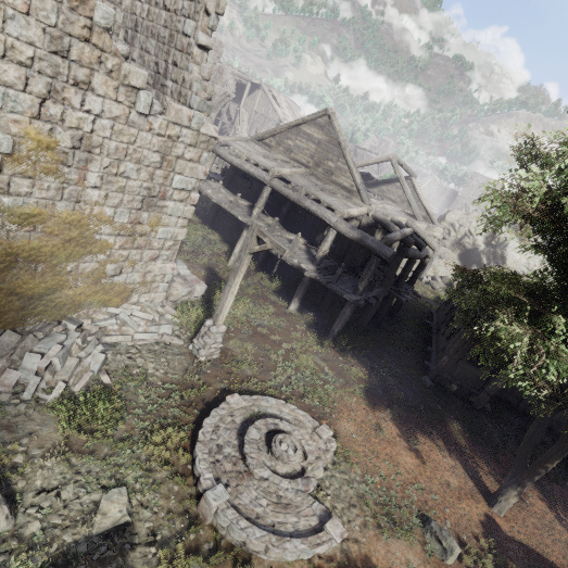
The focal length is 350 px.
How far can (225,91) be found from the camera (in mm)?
32057

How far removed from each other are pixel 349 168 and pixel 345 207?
8.22ft

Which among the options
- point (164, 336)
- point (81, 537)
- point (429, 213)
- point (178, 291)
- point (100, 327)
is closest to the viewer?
point (81, 537)

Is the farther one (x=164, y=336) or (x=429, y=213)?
(x=429, y=213)

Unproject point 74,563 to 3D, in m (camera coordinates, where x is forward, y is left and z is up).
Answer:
(5.63, 3.43, -4.57)

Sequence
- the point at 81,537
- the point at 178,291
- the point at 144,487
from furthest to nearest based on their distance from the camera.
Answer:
1. the point at 178,291
2. the point at 144,487
3. the point at 81,537

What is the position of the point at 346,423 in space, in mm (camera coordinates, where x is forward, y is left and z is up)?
(11165, -2062, -4535)

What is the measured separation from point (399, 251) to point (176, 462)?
12.7 m

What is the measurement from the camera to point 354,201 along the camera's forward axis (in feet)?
55.9

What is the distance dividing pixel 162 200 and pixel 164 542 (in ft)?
27.0

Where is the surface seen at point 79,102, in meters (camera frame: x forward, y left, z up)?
(7.44, 4.25, 3.78)

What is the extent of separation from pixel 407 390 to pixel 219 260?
11325 millimetres

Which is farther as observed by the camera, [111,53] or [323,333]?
[323,333]

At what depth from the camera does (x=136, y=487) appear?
22.8 ft

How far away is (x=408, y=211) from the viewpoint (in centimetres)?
2732

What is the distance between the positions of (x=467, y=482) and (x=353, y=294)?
757 centimetres

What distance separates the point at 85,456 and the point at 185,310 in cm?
607

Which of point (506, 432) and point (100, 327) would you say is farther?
point (506, 432)

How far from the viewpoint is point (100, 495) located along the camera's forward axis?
6737mm

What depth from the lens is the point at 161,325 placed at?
454 inches

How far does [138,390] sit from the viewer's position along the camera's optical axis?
363 inches

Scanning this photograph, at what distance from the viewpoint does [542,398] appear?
26.6 ft

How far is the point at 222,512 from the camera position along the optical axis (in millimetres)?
6739
